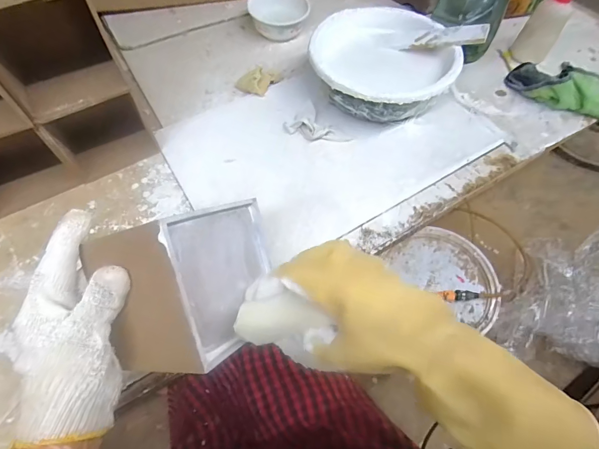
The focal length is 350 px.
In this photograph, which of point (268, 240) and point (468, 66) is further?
point (468, 66)

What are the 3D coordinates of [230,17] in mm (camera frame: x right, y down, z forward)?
(-138, -417, 697)

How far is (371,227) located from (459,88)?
336 millimetres

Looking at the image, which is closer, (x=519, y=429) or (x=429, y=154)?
(x=519, y=429)

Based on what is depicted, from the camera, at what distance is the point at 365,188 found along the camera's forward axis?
0.472m

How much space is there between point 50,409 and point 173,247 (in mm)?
131

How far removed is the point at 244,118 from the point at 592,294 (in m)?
1.135

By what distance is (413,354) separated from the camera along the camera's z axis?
8.89 inches

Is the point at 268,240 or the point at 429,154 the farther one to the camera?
the point at 429,154

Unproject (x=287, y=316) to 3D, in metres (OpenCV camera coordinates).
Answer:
(-0.009, 0.069, 0.258)

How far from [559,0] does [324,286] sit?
2.246 feet

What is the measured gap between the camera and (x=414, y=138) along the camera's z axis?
1.709 feet

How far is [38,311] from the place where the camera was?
0.249 m

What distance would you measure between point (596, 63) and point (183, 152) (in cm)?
79.1

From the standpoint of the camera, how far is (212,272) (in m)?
0.270

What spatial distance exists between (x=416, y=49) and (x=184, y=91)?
0.389 metres

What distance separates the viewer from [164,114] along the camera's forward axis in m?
0.557

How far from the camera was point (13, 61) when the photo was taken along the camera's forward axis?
40.2 centimetres

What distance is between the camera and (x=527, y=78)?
58.5 cm

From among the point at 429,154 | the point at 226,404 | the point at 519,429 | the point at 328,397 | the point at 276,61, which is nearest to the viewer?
the point at 519,429

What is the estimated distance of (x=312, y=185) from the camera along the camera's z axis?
0.472 metres

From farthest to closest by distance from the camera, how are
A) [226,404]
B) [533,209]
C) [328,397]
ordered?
[533,209] → [226,404] → [328,397]

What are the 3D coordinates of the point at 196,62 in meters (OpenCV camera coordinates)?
(-0.188, -0.297, 0.633)
